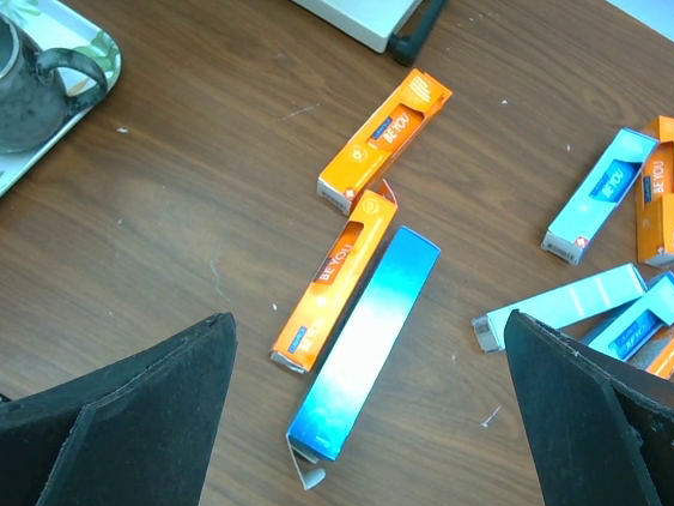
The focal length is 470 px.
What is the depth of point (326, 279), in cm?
39.0
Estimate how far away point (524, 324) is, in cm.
13.3
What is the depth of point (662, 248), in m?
0.45
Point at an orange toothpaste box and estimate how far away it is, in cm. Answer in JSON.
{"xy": [663, 199], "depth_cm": 46.8}
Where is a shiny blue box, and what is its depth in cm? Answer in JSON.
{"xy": [317, 433], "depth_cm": 33.4}
